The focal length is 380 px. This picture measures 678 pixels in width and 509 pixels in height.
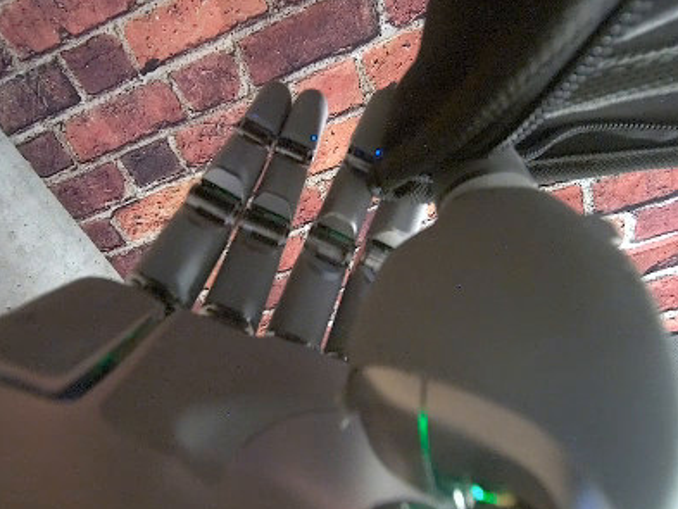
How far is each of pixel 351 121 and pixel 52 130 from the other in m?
0.45

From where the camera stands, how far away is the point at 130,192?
1.996 feet

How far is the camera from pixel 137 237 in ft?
2.13

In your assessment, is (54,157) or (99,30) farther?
(54,157)

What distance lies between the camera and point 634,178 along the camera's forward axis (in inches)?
22.99

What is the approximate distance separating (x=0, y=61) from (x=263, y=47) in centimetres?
36.1

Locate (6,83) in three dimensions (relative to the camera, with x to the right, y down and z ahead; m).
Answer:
(-0.469, -0.222, 0.513)

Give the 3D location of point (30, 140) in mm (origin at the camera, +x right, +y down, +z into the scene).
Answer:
(-468, -160, 555)

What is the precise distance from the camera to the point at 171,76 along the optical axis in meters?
0.52

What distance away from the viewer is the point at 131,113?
0.55m

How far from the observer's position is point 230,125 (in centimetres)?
56.2

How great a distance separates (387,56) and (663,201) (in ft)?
1.54

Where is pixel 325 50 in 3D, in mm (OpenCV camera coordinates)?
(-19, -252, 508)

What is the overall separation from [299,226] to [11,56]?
0.46m

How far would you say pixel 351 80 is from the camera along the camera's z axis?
1.720ft

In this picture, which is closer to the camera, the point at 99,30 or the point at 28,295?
the point at 99,30

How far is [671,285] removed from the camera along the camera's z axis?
0.67 m

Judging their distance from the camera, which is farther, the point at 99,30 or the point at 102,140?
the point at 102,140

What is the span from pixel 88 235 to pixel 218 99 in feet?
1.07

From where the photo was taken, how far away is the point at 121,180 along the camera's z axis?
23.49 inches

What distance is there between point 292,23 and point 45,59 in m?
0.34
